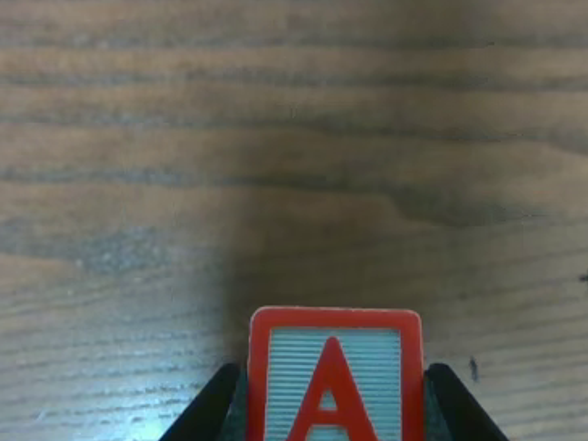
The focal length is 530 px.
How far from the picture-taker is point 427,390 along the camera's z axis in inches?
3.38

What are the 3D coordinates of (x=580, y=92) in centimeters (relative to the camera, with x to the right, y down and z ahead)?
(7.5, -3.3, 13.1)

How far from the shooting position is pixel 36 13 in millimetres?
135

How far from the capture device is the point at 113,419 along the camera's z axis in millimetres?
133

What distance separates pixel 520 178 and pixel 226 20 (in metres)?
0.086

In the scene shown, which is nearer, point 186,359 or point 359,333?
point 359,333

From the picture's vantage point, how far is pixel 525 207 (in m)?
0.131

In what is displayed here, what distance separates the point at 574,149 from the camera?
13.0 centimetres

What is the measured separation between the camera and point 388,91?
0.132 m

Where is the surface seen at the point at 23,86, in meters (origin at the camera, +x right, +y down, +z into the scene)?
(-0.068, -0.034, 0.135)

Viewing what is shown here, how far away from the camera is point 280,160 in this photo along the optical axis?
5.23 inches

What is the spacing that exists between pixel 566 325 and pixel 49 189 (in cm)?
13.5

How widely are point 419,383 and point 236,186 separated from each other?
0.067 metres

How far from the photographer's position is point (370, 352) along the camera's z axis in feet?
0.298

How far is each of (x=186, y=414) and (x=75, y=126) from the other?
8.8cm

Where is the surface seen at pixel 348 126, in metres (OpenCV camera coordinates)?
(0.014, -0.024, 0.132)

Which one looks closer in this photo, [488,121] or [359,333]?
[359,333]

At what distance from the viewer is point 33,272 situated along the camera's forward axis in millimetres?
134

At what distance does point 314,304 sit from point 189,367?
0.034m

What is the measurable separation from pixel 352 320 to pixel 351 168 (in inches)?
1.97

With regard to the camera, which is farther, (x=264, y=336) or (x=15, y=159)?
(x=15, y=159)
